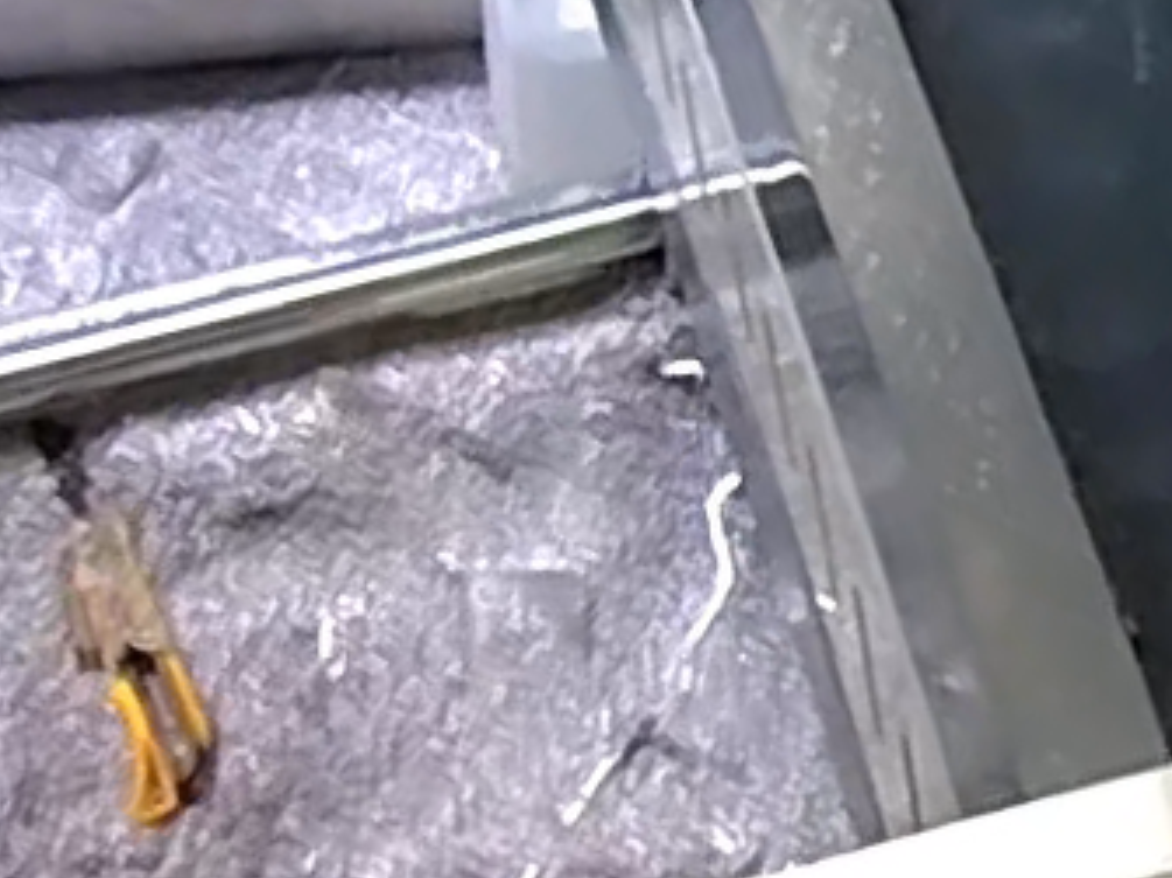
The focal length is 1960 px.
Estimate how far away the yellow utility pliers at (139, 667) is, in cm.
90.4
